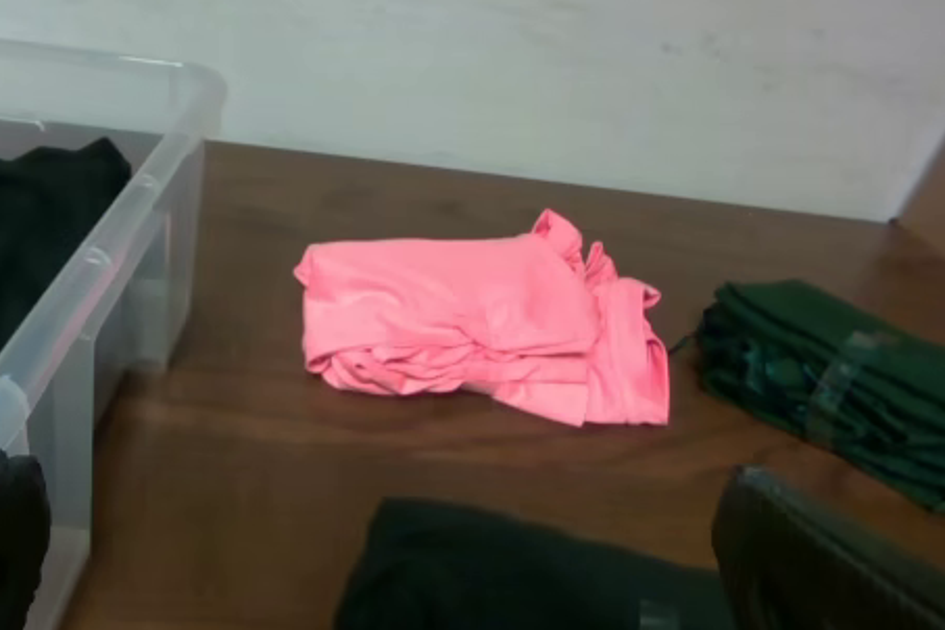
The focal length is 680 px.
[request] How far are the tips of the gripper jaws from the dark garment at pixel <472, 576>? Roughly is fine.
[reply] approximately 7 inches
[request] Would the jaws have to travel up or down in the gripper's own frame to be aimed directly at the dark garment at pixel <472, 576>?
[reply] down
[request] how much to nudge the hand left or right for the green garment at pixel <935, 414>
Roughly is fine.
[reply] right: 11 inches
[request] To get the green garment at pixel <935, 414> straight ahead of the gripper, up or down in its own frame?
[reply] down
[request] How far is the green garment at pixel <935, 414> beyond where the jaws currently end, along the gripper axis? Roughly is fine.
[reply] approximately 8 inches
